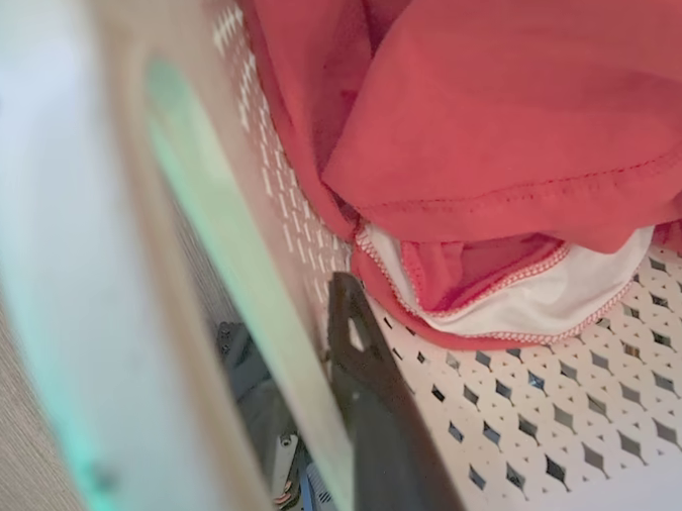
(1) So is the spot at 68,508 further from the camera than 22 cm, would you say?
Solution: Yes.
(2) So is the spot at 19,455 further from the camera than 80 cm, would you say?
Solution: No.
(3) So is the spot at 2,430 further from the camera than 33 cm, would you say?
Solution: Yes.
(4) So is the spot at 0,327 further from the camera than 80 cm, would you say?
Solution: No.
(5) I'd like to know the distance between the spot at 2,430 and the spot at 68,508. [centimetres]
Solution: I'd say 12.1 cm.
